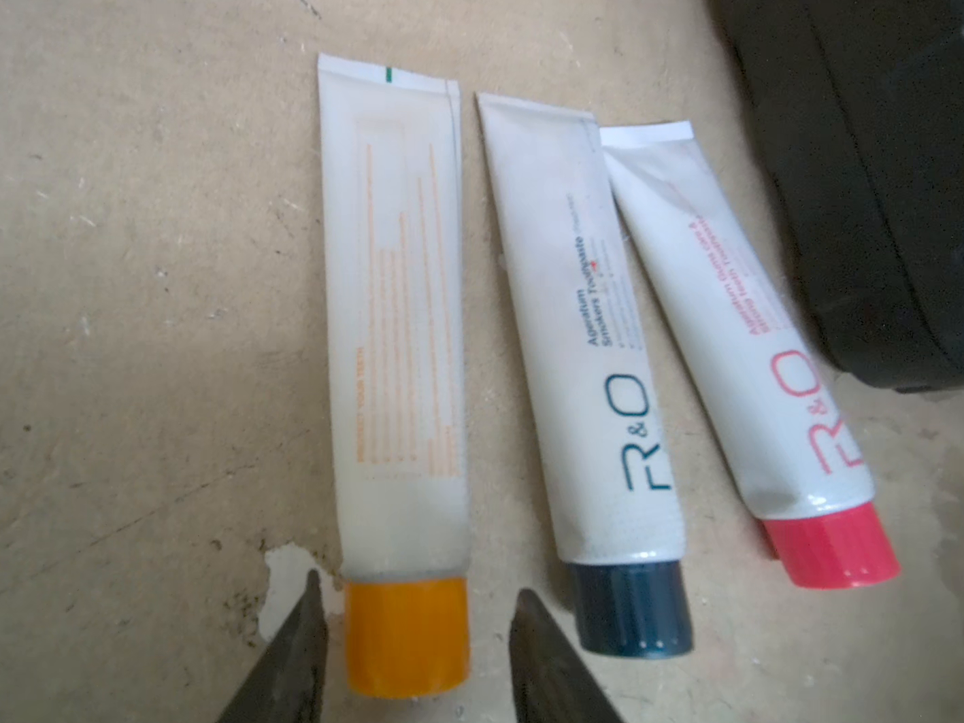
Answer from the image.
If the white toothpaste tube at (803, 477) were moved to the other side of the orange cap at (408, 621), which way would it travel in the picture, right or left? left
If a robot asked for the item further left, in the camera's view, chose wrongly, which did it take, the orange cap at (408, 621) or the white toothpaste tube? the white toothpaste tube
